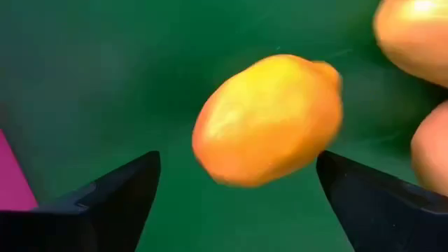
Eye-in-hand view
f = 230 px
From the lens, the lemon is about 9.0 cm away.
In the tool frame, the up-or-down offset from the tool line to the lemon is 2.7 cm up.
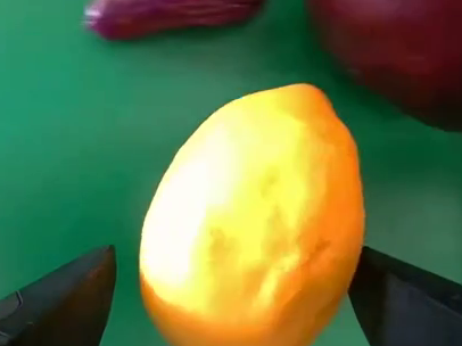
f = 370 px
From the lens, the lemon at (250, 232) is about 8.1 cm away.
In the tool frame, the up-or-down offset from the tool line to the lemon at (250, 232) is 2.1 cm up.
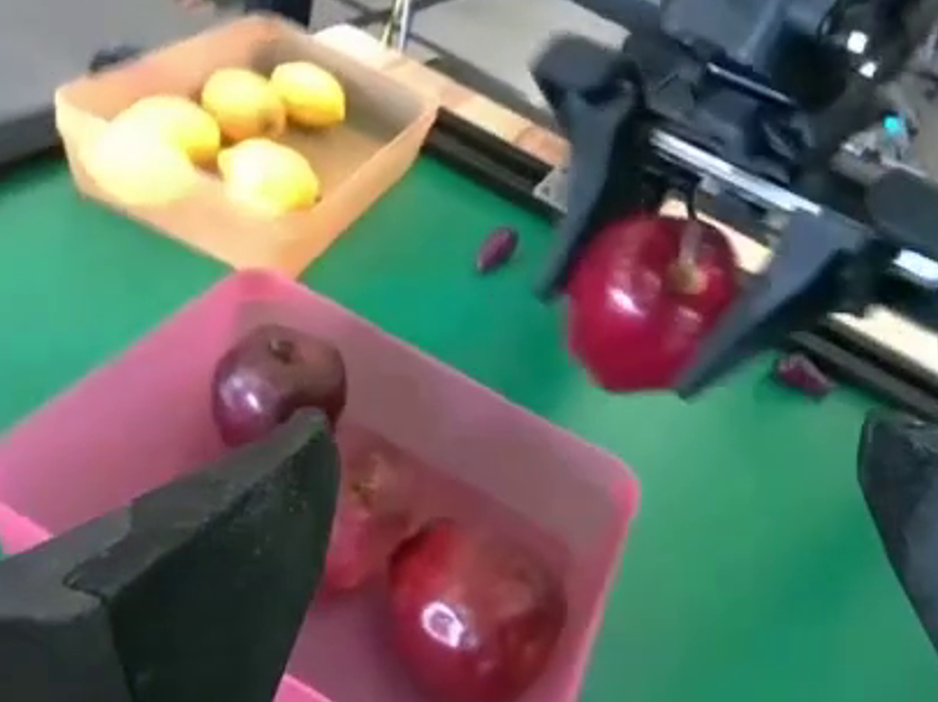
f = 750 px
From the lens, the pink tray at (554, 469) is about 42.3 cm away.
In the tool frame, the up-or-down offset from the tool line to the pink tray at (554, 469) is 17.2 cm down.
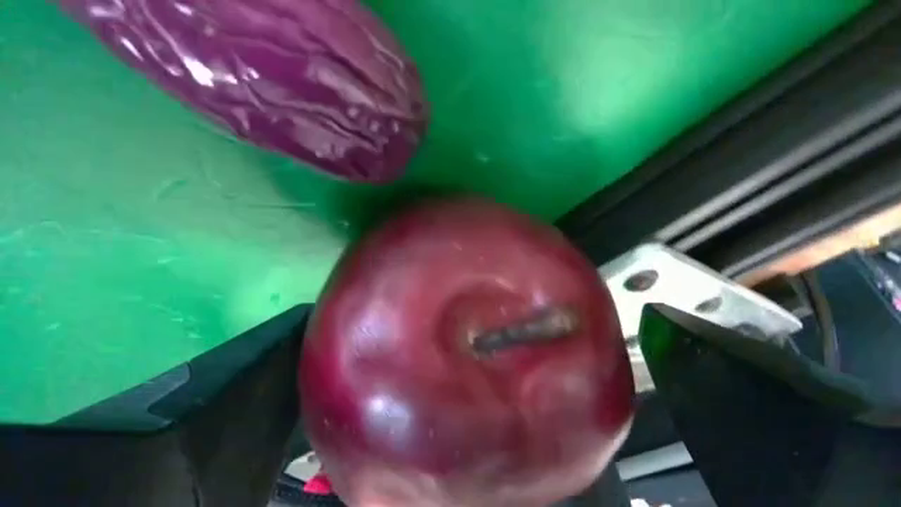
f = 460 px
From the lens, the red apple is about 7.7 cm away.
